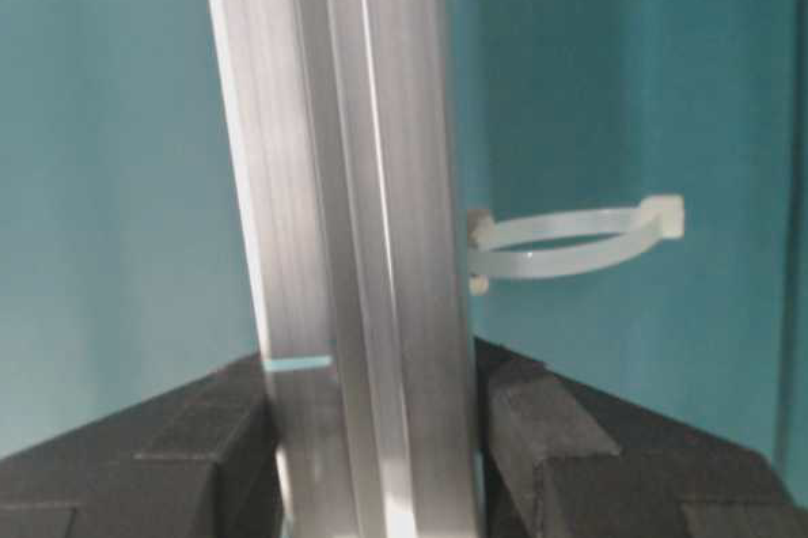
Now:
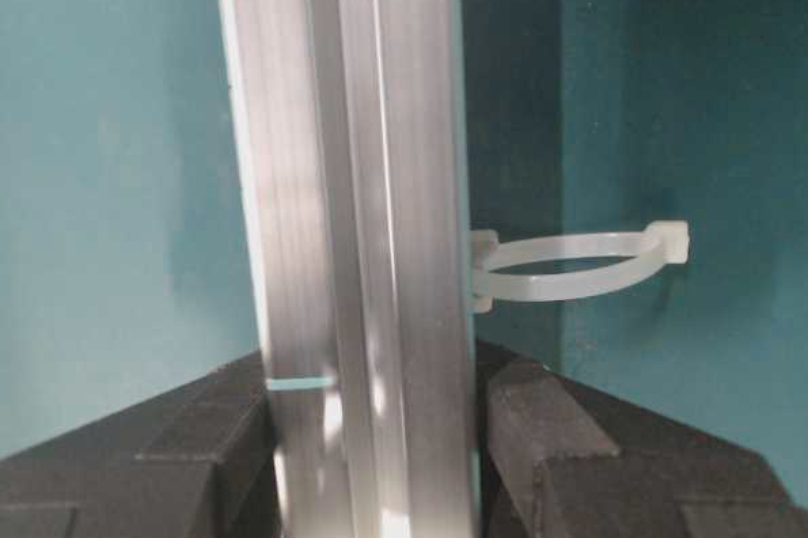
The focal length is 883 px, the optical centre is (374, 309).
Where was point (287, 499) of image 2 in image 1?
moved
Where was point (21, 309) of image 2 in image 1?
[125, 245]
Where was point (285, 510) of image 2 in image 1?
moved
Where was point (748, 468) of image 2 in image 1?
on the gripper
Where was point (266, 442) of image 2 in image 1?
on the gripper
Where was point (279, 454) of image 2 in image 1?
moved
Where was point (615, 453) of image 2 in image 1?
on the gripper
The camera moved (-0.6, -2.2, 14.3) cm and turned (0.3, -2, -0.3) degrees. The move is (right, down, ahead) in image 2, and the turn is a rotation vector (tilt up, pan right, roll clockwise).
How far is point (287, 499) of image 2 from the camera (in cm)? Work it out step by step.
Match in image 1: it moved, so can't triangulate
Depth by eye ≈ 12.9 cm
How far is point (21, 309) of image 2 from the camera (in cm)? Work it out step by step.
Match in image 1: (125, 245)
Lens distortion: small
With the camera's turn undone = (125, 245) rotated by (-0.3, 2, 0.3) degrees = (158, 249)
Shift in x = 158 - 21 = 137 px
Pixels from centre = 158 - 374 = -216 px
Depth = (focal length · move right - pixels from centre · move ahead) / shift = (883 · (-0.6) - (-216) · 14.3) / 137 = (-529.8 - (-3088.8)) / 137 = 2559 / 137 = 18.7 cm
